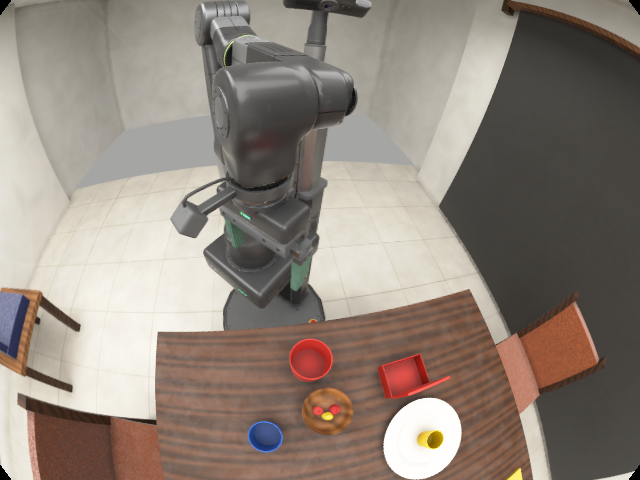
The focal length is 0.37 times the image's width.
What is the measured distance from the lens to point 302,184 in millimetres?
649

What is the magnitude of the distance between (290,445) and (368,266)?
1.445 m

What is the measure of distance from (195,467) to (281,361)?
16.30 inches

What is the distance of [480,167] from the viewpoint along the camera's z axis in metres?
1.696

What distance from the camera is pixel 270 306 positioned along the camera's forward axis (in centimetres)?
120.4

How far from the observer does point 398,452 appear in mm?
426

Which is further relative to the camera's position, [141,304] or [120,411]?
[141,304]

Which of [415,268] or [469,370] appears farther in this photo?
[415,268]

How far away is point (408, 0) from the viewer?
2060 mm

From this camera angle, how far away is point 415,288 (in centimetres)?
168.6

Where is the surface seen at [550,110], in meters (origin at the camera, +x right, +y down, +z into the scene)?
(1.600, -0.899, 0.883)

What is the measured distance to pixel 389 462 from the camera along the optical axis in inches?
15.87

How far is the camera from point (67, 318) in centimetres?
89.8

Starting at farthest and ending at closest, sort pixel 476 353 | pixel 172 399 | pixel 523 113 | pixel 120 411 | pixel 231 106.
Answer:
pixel 523 113 > pixel 120 411 > pixel 476 353 > pixel 172 399 > pixel 231 106

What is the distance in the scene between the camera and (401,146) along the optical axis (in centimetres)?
324.8

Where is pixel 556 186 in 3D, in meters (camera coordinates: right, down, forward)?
(1.613, -0.365, 0.995)

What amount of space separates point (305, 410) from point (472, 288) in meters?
1.861

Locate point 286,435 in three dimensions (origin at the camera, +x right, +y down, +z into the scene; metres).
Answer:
(-0.086, 0.502, 0.455)

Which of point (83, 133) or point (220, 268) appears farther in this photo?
point (83, 133)

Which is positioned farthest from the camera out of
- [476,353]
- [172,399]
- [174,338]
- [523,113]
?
[523,113]

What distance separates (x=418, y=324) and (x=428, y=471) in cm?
49.3

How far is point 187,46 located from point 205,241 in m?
3.374

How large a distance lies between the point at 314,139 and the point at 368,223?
1608mm
